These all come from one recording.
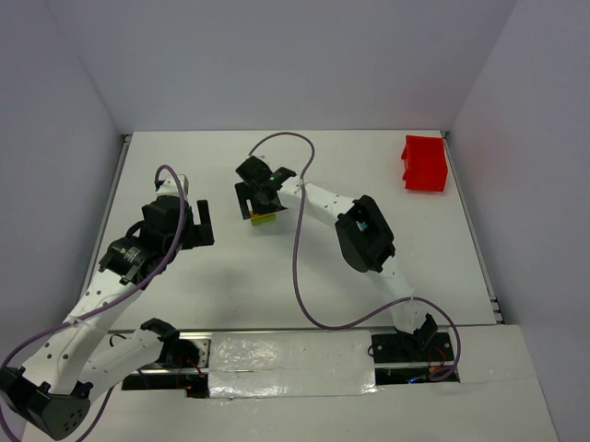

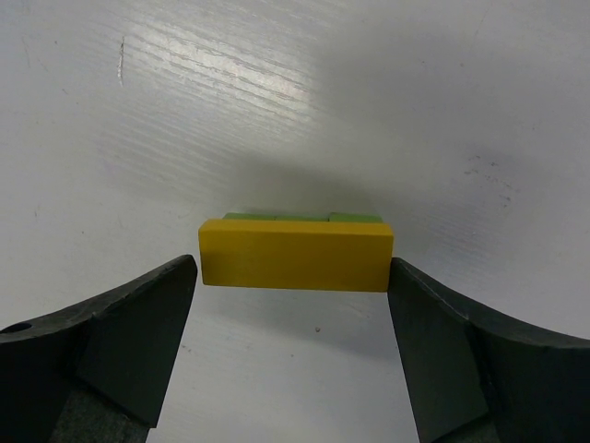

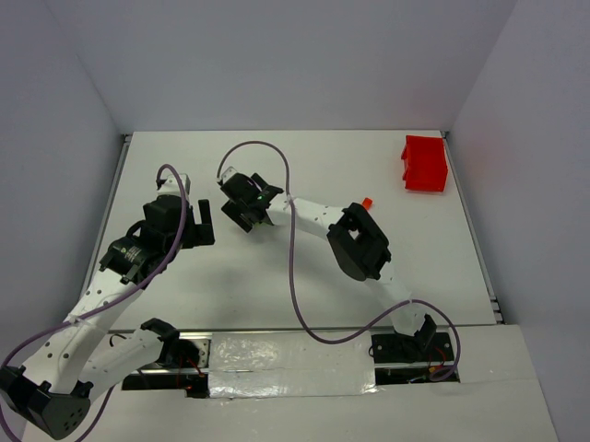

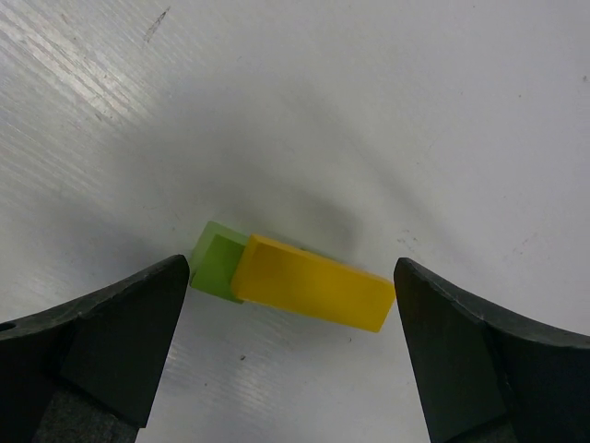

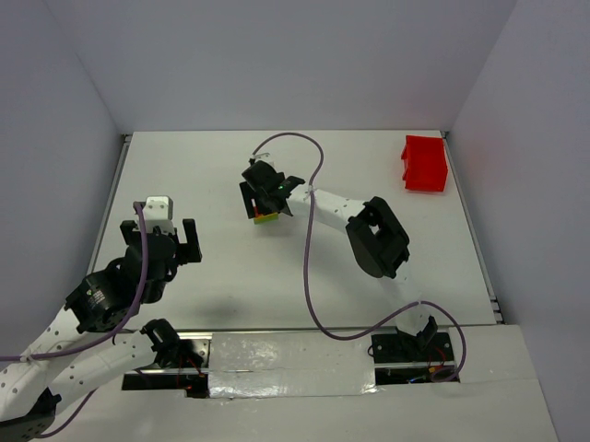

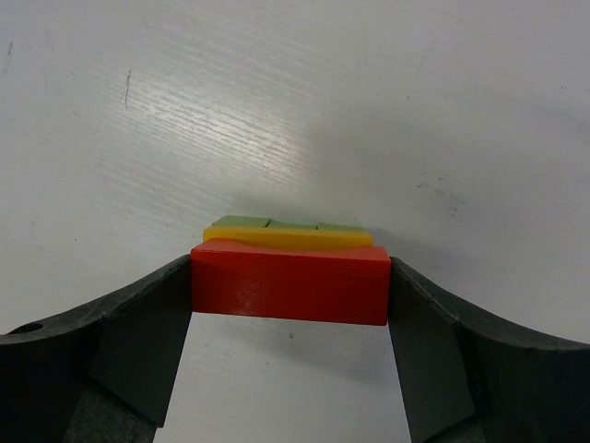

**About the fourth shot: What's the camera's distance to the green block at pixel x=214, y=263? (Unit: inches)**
That's 5.9 in.

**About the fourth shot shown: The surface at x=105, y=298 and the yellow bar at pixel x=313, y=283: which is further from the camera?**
The yellow bar at pixel x=313, y=283, it's more distant.

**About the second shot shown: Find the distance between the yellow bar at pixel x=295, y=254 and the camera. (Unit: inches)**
Roughly 5.6 in from the viewpoint.

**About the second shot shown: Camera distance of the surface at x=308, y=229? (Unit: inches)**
Close to 5.6 in.

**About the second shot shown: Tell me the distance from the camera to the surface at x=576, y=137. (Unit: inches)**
It's 6.0 in away.

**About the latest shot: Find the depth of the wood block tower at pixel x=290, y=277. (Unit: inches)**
It's roughly 5.3 in from the lens.

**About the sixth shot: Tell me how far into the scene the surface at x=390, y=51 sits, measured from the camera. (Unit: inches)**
Looks like 7.1 in.

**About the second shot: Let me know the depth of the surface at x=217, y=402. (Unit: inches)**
It's about 8.6 in away.

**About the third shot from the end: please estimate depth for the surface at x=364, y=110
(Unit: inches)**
Roughly 7.4 in from the viewpoint.

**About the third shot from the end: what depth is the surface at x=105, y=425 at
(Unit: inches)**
Its depth is about 3.6 in.

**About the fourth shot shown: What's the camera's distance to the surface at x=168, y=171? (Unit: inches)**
It's about 6.3 in away.

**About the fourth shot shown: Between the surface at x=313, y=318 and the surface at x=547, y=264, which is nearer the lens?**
The surface at x=313, y=318 is closest.

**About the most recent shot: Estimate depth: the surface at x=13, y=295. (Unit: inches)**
The surface at x=13, y=295 sits about 8.3 in away.

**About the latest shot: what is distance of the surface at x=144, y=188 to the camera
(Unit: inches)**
Estimated at 7.8 in.

